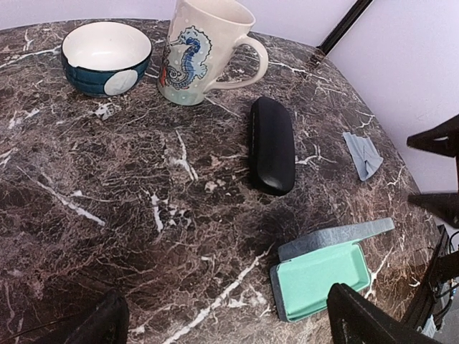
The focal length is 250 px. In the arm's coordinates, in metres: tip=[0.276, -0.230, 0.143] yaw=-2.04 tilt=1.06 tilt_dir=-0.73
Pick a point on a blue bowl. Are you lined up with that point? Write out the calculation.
Blue bowl: pixel (105, 55)
Where the gripper would land, going straight down: (166, 308)
Error right in the image ≈ -0.127 m
Error up in the image ≈ 0.275 m
Image right, in the arm's axes = (cos(yaw), sin(yaw)) = (cos(-2.04), sin(-2.04)) = (-0.452, -0.892)
Image up, in the arm's axes = (-sin(yaw), cos(yaw)) = (0.892, -0.452)
Move = error right × image right + error up × image up = -0.127 × (-0.452, -0.892) + 0.275 × (0.892, -0.452) = (0.303, -0.011) m
New position = tip + move = (0.276, -0.230) + (0.303, -0.011) = (0.579, -0.241) m
Distance to move = √(0.303² + (-0.011)²) = 0.303 m
Lined up (within 0.02 m)? 0.303 ≥ 0.02, so no
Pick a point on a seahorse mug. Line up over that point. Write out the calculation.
Seahorse mug: pixel (208, 29)
Where the gripper would land, going straight down: (166, 308)
Error right in the image ≈ -0.016 m (as if seen from straight overhead; perspective puts the point's pixel right of the landing spot)
Error up in the image ≈ 0.237 m
Image right, in the arm's axes = (cos(yaw), sin(yaw)) = (cos(-2.04), sin(-2.04)) = (-0.452, -0.892)
Image up, in the arm's axes = (-sin(yaw), cos(yaw)) = (0.892, -0.452)
Move = error right × image right + error up × image up = -0.016 × (-0.452, -0.892) + 0.237 × (0.892, -0.452) = (0.219, -0.093) m
New position = tip + move = (0.276, -0.230) + (0.219, -0.093) = (0.495, -0.323) m
Distance to move = √(0.219² + (-0.093)²) = 0.238 m
Already lined up (within 0.02 m)? 0.238 ≥ 0.02, so no
